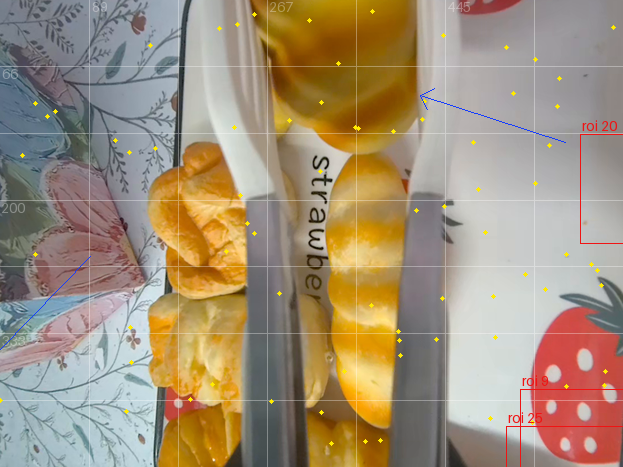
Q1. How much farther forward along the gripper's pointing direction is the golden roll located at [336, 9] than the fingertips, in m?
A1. 0.042m

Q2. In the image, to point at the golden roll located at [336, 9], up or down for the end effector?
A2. up

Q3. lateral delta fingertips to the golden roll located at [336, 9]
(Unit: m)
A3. left: 0.001m

